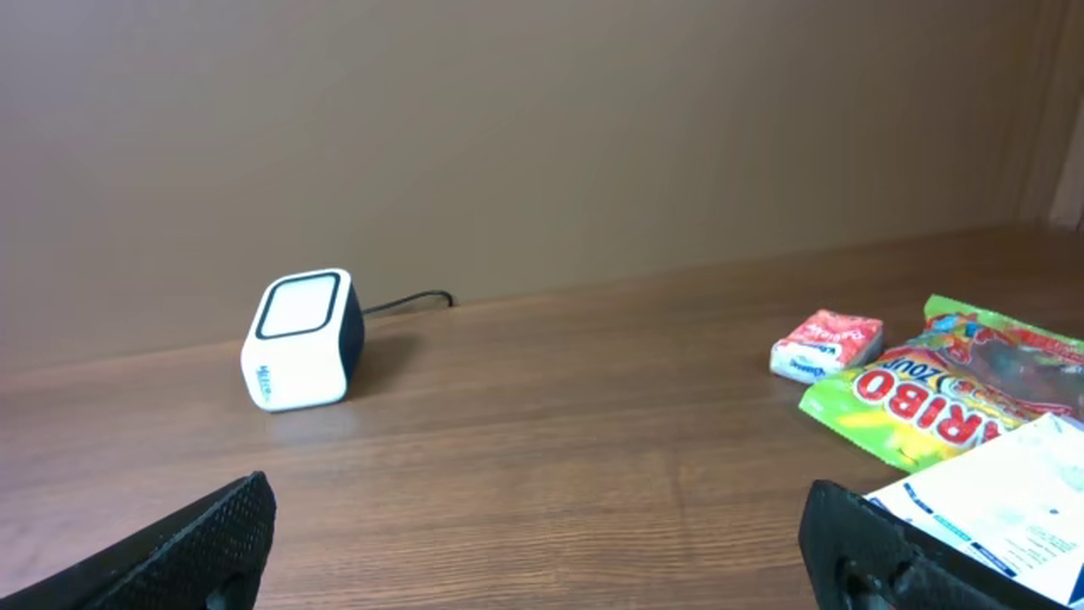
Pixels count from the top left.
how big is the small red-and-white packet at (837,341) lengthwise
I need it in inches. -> It measures roughly 3.4 in.
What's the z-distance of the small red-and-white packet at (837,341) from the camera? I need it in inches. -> 16.2 in, roughly.
